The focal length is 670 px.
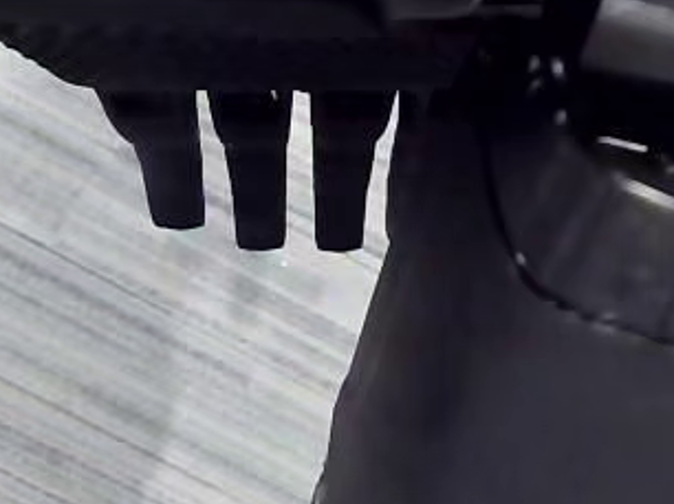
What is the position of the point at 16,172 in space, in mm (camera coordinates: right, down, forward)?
(-303, -73, 642)

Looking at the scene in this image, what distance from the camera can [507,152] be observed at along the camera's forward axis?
6.4 cm

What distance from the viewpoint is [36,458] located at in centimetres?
55.4

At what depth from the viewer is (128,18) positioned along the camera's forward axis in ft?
0.210

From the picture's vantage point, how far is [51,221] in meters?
0.631

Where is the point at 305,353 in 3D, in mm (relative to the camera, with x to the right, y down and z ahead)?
(-32, 98, 626)

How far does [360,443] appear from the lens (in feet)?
0.289

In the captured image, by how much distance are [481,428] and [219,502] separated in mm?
541

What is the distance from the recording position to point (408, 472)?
0.269 ft

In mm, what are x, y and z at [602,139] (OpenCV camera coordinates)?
(23, -10, 59)

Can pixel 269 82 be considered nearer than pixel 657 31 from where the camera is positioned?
No

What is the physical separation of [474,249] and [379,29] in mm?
24

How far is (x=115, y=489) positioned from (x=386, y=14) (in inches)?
22.67

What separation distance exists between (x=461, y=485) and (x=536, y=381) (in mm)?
18

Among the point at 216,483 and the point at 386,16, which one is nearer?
the point at 386,16

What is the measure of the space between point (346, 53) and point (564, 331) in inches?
1.44

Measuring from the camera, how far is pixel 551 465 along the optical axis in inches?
2.88

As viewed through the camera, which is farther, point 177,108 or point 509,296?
point 177,108

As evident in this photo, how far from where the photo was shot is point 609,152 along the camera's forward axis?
58 mm

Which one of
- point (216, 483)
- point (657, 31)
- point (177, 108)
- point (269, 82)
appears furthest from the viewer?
point (216, 483)

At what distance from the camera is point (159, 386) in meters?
0.591

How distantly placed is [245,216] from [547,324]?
10.5 cm

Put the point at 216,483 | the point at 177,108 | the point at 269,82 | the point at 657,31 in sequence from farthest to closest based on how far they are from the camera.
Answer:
the point at 216,483 → the point at 177,108 → the point at 269,82 → the point at 657,31
